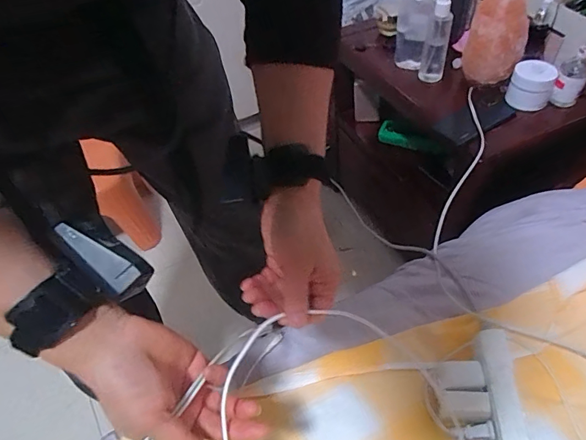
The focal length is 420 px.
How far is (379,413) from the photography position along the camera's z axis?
16.96 inches

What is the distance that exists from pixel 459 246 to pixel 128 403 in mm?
520

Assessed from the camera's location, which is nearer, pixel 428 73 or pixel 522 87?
pixel 522 87

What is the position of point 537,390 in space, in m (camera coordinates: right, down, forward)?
(0.273, 0.190, 0.424)

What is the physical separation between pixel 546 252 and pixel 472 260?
0.319 feet

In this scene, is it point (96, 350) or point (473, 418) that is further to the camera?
point (473, 418)

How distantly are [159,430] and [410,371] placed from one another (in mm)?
276

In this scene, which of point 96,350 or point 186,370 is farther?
point 186,370

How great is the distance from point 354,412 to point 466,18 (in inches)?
38.28

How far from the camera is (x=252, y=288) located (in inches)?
15.00

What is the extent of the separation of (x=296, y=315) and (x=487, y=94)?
698 millimetres

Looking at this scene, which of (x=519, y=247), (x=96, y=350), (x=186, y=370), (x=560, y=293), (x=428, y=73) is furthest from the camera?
(x=428, y=73)

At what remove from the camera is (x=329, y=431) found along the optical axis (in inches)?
16.81

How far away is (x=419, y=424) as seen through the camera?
41.6 centimetres

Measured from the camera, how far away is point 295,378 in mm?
490

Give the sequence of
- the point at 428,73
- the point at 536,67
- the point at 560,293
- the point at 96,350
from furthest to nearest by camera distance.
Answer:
the point at 428,73 > the point at 536,67 > the point at 560,293 > the point at 96,350

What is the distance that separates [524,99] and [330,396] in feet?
2.32

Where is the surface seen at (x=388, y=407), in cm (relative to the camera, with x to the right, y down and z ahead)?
(10.5, 20.7, 43.3)

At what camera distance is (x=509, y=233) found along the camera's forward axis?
606 mm

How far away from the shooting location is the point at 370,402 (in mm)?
440

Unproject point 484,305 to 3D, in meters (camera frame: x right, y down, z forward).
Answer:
(0.238, 0.106, 0.489)

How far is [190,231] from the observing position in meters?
0.76

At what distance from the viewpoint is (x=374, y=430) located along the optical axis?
0.42 m
